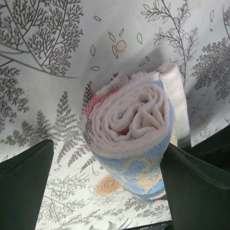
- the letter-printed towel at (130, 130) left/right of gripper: right
